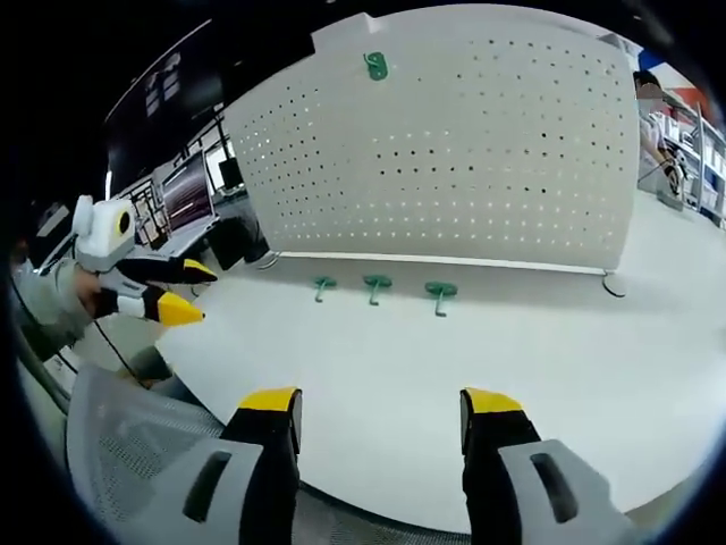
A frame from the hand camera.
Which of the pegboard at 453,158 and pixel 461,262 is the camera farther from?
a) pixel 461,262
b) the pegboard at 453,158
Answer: a
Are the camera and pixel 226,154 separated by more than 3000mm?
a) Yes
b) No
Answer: a
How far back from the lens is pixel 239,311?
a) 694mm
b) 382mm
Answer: b
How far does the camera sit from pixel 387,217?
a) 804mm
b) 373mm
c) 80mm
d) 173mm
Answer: b
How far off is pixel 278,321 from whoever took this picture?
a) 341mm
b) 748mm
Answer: a
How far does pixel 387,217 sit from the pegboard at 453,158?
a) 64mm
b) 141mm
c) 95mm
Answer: b
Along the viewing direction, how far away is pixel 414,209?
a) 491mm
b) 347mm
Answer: b
